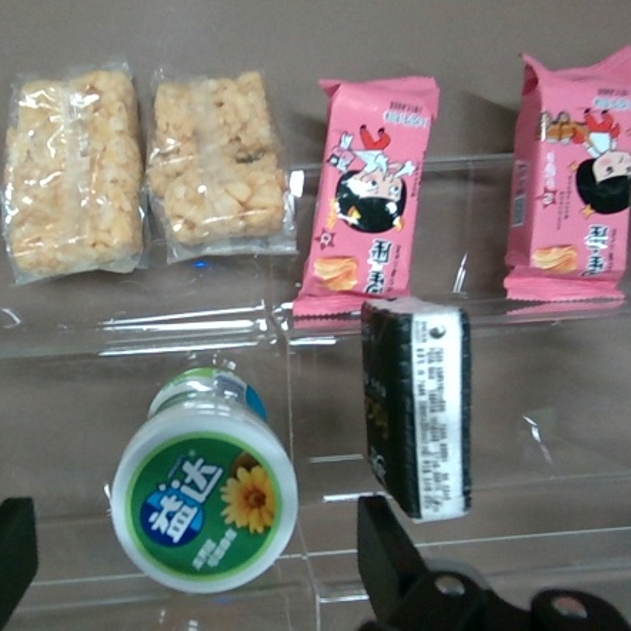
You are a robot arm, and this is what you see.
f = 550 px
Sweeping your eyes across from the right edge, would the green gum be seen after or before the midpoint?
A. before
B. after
B
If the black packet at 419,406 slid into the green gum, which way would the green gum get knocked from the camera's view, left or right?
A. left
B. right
A
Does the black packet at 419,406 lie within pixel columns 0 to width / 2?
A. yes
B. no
B
